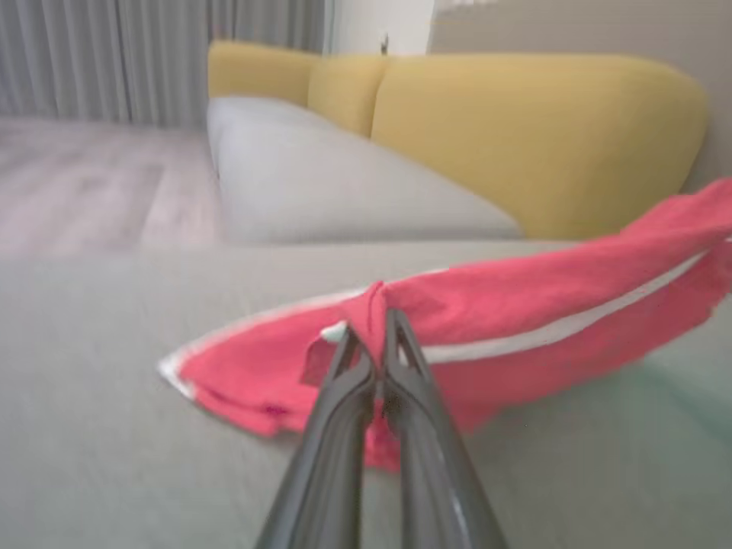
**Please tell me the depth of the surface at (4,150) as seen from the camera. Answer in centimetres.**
About 193.1 cm from the camera.

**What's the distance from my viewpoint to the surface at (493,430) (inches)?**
8.3 in.

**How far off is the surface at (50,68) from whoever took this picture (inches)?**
I'd estimate 108.6 in.

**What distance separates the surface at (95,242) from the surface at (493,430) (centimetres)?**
About 133.7 cm apart.

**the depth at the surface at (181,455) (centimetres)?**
17.3 cm or so.

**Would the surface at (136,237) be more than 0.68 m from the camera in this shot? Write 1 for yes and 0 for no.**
1

